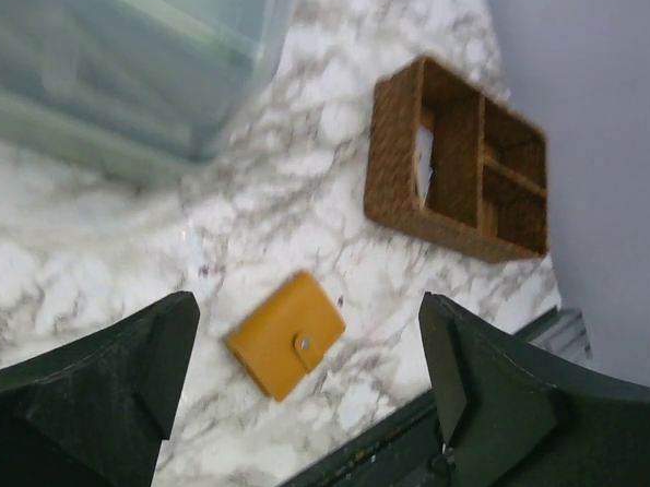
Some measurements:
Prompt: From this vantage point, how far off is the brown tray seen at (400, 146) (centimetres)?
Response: Its depth is about 46.6 cm.

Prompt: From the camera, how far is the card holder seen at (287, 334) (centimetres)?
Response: The depth is 39.4 cm.

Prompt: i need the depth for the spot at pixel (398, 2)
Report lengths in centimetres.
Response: Somewhere near 58.8 cm.

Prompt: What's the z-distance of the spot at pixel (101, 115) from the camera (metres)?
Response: 0.233 m from the camera.

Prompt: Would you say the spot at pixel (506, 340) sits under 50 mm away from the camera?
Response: No

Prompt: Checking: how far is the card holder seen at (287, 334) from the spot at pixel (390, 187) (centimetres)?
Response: That's roughly 19.3 cm.

